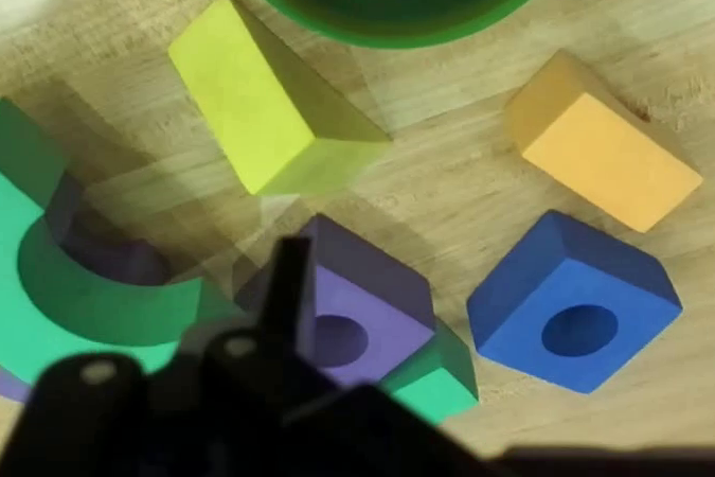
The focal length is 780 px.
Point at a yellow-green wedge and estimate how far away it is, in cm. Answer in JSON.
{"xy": [248, 98], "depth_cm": 30.5}
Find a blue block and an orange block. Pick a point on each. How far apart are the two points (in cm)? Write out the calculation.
Blue block: pixel (581, 330), depth ≈ 39.4 cm
Orange block: pixel (607, 156), depth ≈ 31.9 cm
Offset across the image ≈ 8.6 cm
Depth offset = 39.4 − 31.9 = 7.5 cm
Straight-line distance = √(offset across the image² + depth offset²) = √(8.6² + 7.5²) = 11.4 cm
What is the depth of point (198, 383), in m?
0.11
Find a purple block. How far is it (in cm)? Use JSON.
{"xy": [386, 320], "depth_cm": 37.3}
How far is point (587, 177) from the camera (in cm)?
32.5
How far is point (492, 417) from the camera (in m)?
0.48
